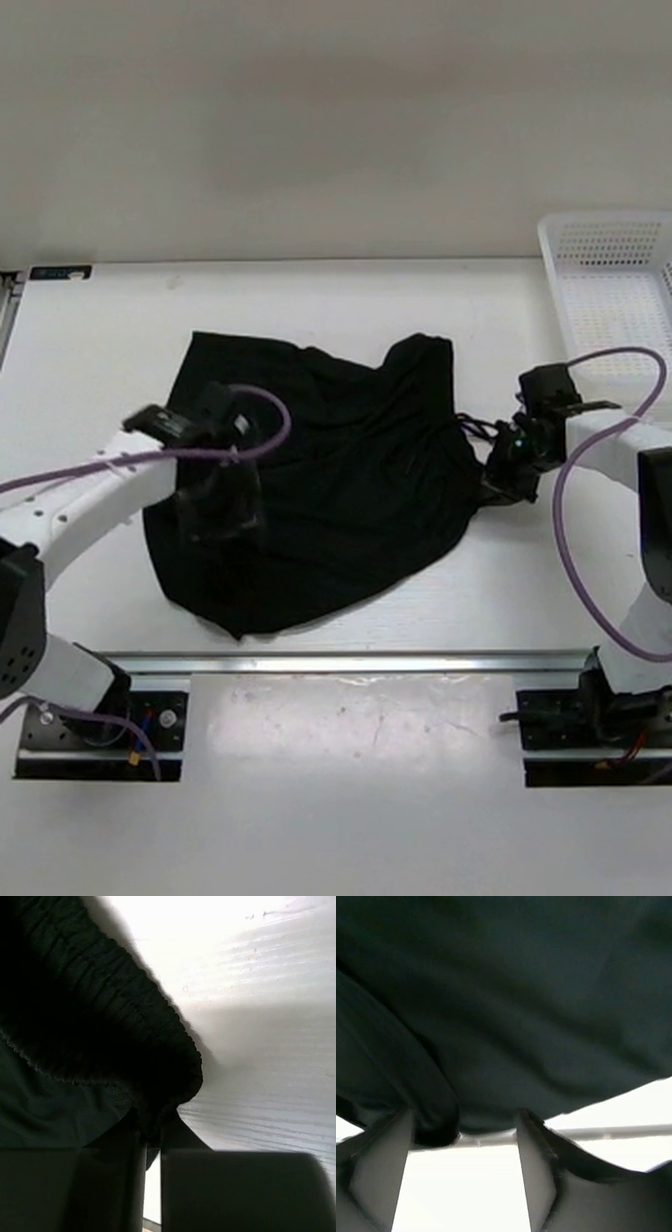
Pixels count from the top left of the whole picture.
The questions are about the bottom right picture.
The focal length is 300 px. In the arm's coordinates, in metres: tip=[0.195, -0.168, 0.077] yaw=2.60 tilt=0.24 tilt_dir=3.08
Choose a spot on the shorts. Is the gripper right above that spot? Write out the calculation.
Shorts: pixel (487, 1010)
Where the gripper would land: (444, 1037)
Error right in the image ≈ 0.028 m
Error up in the image ≈ 0.017 m
Image right, in the arm's axes = (cos(yaw), sin(yaw)) = (cos(2.60), sin(2.60)) = (-0.857, 0.516)
Image up, in the arm's axes = (-sin(yaw), cos(yaw)) = (-0.516, -0.857)
Move = error right * image right + error up * image up = 0.028 * (-0.857, 0.516) + 0.017 * (-0.516, -0.857) = (-0.033, 0.000) m
New position = tip + move = (0.195, -0.168) + (-0.033, 0.000) = (0.162, -0.168) m
Distance to move = sqrt((-0.033)^2 + 0.000^2) = 0.033 m
Lined up (within 0.02 m)? 0.033 >= 0.02, so no
